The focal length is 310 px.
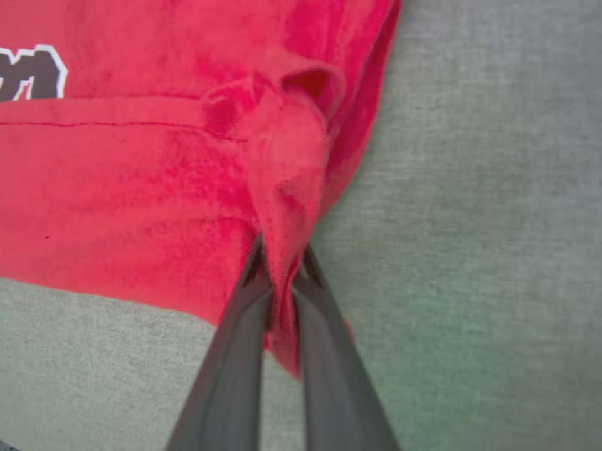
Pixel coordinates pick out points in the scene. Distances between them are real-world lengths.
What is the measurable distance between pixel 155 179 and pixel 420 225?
0.306 ft

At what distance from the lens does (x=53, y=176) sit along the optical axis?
11.6 cm

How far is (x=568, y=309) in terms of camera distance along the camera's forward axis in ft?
0.307

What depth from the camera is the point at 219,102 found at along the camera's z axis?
0.101 m

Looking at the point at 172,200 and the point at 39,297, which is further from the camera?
the point at 39,297

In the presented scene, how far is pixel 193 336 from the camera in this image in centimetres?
11.7

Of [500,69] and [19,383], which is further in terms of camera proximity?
[19,383]

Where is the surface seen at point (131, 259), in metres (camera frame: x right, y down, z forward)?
(-0.067, 0.013, 0.117)

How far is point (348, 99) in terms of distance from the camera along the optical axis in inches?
3.80

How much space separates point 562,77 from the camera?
0.091 m

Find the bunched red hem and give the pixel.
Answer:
(285, 207)

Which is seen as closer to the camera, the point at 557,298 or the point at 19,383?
the point at 557,298

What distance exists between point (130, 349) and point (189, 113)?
10.0 cm

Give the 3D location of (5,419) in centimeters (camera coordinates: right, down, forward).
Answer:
(-16.3, 10.9, 15.0)

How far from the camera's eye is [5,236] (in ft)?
0.413

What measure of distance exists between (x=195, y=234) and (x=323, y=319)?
0.061 meters

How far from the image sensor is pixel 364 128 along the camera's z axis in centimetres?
9.9

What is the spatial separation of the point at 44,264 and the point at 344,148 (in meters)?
0.136
